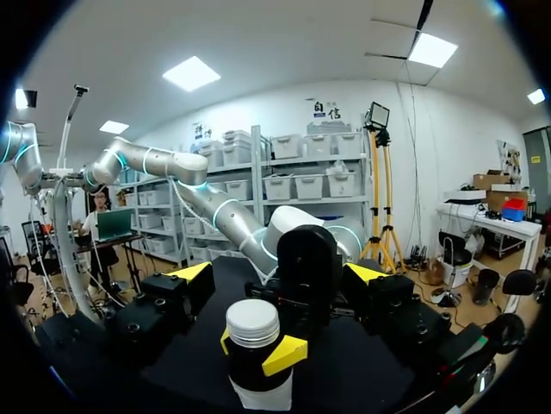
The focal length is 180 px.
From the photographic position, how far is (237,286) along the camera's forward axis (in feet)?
1.660

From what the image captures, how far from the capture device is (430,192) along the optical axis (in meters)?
1.786

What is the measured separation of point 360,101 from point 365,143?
0.897 meters

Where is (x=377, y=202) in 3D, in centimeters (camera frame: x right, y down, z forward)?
(94.3, -0.8, 156.7)

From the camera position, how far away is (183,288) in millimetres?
74

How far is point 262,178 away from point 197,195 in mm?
1417

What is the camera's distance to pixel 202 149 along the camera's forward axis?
213.8cm

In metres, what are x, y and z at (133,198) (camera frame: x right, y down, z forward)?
(-2.751, -0.081, 2.593)

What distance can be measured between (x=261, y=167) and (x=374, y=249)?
1436mm

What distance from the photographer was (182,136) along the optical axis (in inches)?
110.92

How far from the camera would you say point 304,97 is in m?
2.215

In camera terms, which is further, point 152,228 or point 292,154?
point 152,228

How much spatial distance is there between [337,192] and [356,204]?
42.1cm

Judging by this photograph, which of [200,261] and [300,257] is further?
[200,261]

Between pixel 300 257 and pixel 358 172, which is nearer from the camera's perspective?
pixel 300 257

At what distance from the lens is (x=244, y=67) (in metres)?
1.801

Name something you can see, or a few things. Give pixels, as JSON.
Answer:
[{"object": "bottle", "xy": [256, 366]}]

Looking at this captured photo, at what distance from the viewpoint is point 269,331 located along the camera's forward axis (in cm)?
10.7
